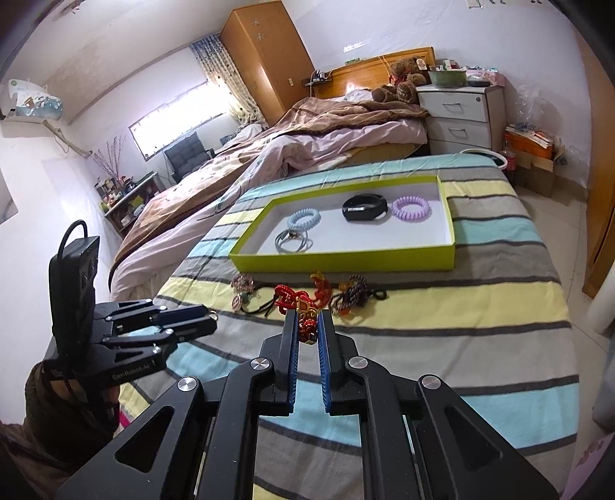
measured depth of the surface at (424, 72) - 38 in.
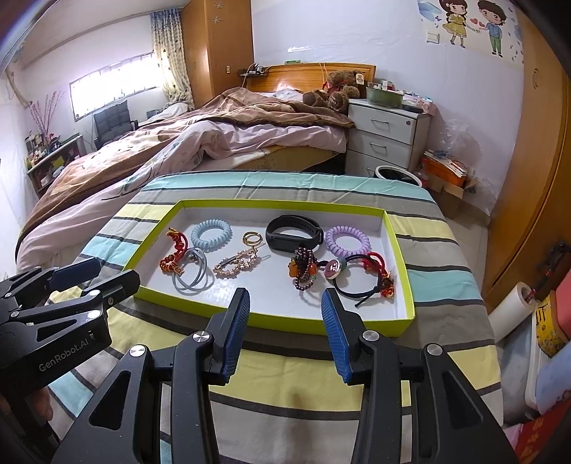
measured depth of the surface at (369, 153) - 43 in.
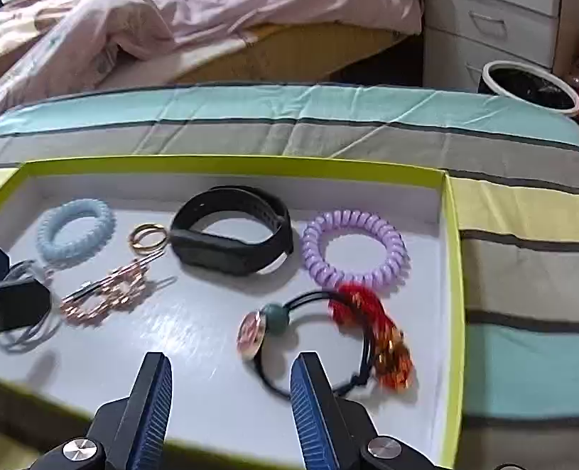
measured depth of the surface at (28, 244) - 10 in.
